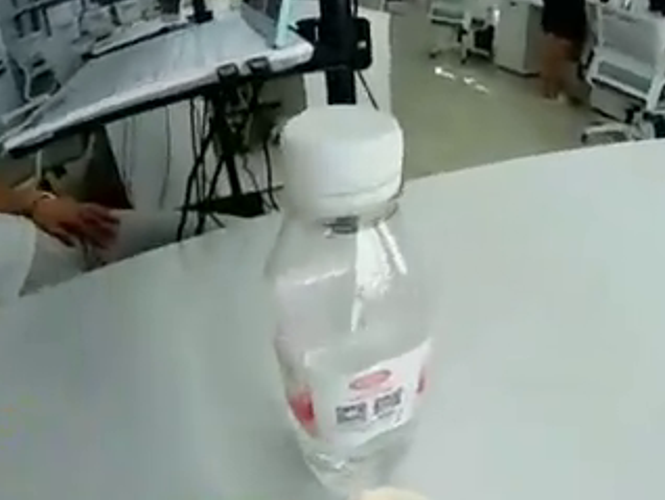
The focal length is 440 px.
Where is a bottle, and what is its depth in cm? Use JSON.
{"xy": [350, 302], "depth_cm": 12.4}
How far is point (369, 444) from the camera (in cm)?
16.7
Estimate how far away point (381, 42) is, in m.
1.54
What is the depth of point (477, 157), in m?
2.12
